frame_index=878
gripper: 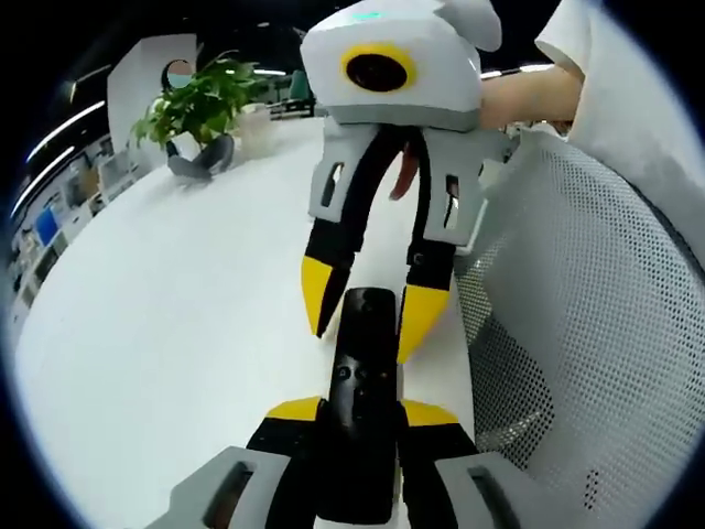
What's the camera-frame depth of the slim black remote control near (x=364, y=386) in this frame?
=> around 11.5 centimetres
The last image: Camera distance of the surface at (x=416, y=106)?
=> around 7.7 centimetres
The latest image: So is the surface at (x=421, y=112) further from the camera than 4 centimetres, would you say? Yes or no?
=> yes
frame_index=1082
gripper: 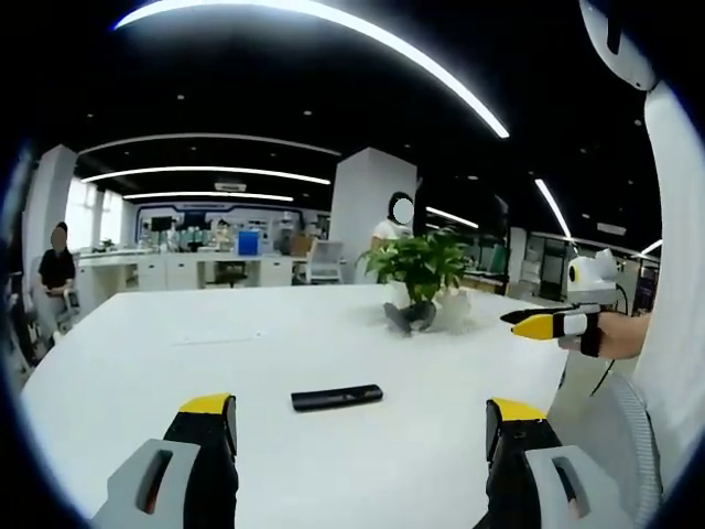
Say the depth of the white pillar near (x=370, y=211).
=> around 311.0 centimetres
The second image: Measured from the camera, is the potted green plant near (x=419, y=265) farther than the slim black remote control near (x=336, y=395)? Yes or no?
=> yes
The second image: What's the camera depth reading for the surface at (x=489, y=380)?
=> around 40.9 centimetres
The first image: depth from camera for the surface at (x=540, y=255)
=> around 14.6 centimetres
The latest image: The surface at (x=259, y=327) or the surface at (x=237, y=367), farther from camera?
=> the surface at (x=259, y=327)
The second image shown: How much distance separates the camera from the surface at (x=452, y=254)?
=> around 73.5 centimetres
